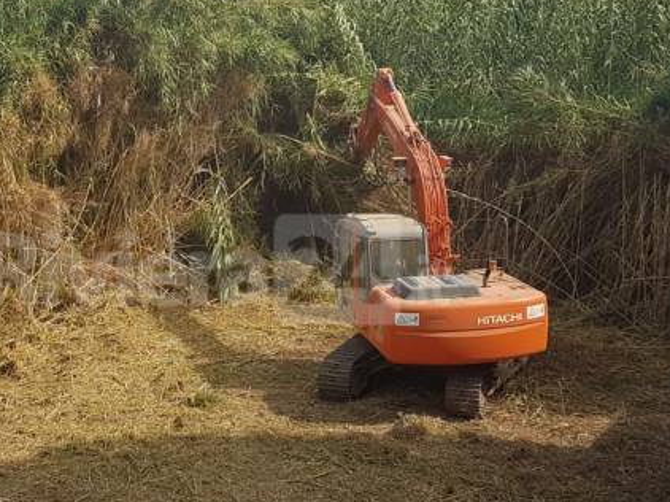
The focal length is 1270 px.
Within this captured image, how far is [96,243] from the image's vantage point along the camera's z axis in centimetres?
807

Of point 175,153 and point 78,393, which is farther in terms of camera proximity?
point 175,153

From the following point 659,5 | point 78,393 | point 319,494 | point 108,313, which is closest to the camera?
point 319,494

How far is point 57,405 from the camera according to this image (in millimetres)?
6341

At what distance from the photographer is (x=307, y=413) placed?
6.39 metres

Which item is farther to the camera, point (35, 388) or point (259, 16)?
point (259, 16)

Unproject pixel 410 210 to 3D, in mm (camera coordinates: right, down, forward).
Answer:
(504, -274, 8672)

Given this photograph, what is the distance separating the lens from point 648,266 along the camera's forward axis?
7.88m

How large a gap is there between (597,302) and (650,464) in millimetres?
2498

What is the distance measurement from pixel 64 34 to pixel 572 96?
3427mm

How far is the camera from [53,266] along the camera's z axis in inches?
296

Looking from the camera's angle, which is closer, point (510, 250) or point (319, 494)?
point (319, 494)

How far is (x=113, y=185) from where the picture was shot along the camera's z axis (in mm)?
8091

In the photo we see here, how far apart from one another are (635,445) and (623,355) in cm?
149

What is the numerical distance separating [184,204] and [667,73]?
329cm

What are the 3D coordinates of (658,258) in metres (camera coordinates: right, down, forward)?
(1.91, 0.04, 7.74)

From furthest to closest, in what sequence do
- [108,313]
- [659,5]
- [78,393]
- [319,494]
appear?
[659,5], [108,313], [78,393], [319,494]

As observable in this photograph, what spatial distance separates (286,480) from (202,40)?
392cm

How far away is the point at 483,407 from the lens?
20.9 ft

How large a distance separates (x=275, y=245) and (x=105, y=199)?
1432 millimetres

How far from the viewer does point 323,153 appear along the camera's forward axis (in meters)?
8.91

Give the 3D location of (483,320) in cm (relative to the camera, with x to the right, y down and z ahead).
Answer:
(71, 33, 616)

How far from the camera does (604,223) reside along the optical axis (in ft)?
27.2
